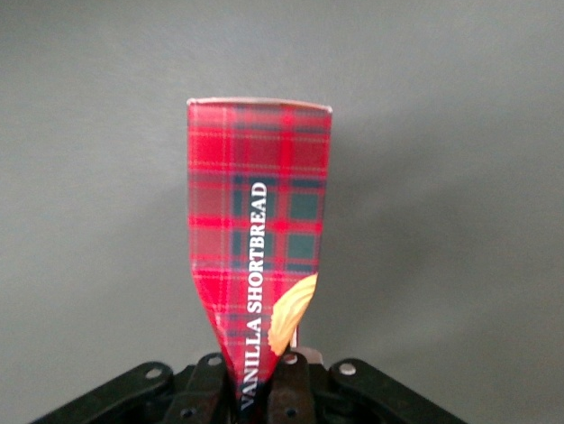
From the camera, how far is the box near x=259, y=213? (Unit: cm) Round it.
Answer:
11
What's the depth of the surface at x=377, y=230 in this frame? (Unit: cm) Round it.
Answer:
30
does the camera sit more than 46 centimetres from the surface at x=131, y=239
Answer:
no
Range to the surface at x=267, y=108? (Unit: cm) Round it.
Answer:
10
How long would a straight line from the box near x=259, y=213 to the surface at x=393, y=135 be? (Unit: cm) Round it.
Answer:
21
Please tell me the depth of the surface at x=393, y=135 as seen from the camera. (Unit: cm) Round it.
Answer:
28
